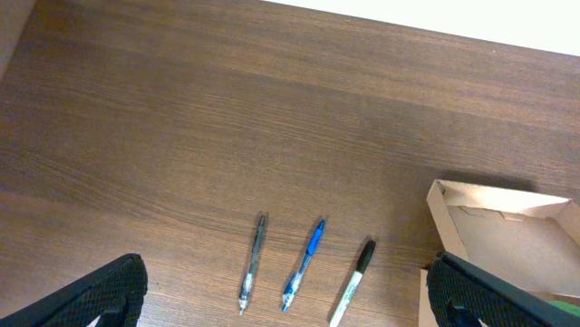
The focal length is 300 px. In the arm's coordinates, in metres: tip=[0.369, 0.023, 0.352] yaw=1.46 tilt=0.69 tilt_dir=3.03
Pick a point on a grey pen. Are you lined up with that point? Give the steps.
Grey pen: at (246, 284)
Where the gripper would land if it went straight down: (288, 240)
Gap right in the image ~ -0.060 m
Gap up in the image ~ -0.064 m
Image right, in the arm's axes = (cos(yaw), sin(yaw)) = (cos(1.46), sin(1.46)) = (0.111, 0.994)
Image up, in the arm's axes = (-sin(yaw), cos(yaw)) = (-0.994, 0.111)
Move = gap right * image right + gap up * image up = -0.060 * (0.111, 0.994) + (-0.064) * (-0.994, 0.111) = (0.057, -0.067) m
Goal = tip + move = (0.369, 0.023) + (0.057, -0.067) = (0.426, -0.044) m
Length of the move = sqrt(0.057**2 + (-0.067)**2) = 0.088 m
Lined up (within 0.02 m)? 0.088 >= 0.02, so no
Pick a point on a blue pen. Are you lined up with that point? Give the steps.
Blue pen: at (291, 290)
Where the gripper would land if it went straight down: (288, 240)
Gap right in the image ~ 0.005 m
Gap up in the image ~ -0.070 m
Image right, in the arm's axes = (cos(yaw), sin(yaw)) = (cos(1.46), sin(1.46)) = (0.111, 0.994)
Image up, in the arm's axes = (-sin(yaw), cos(yaw)) = (-0.994, 0.111)
Move = gap right * image right + gap up * image up = 0.005 * (0.111, 0.994) + (-0.070) * (-0.994, 0.111) = (0.070, -0.003) m
Goal = tip + move = (0.369, 0.023) + (0.070, -0.003) = (0.439, 0.020) m
Length of the move = sqrt(0.070**2 + (-0.003)**2) = 0.070 m
Lined up (within 0.02 m)? 0.070 >= 0.02, so no
